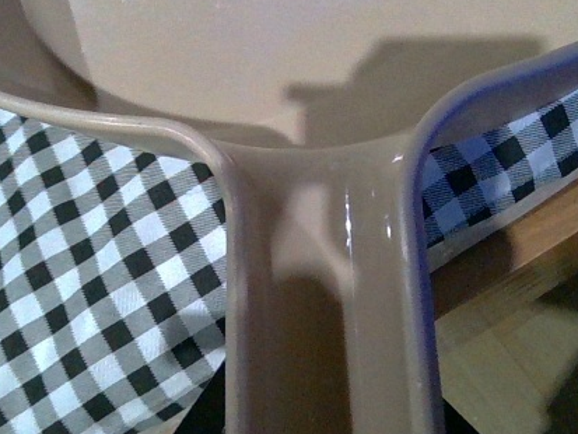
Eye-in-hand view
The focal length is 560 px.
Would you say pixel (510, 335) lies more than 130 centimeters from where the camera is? No
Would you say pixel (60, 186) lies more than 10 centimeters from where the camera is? Yes
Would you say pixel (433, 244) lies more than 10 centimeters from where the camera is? Yes
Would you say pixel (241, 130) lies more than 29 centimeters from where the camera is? No
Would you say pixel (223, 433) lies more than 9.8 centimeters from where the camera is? No
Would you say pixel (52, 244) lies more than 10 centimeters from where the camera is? Yes
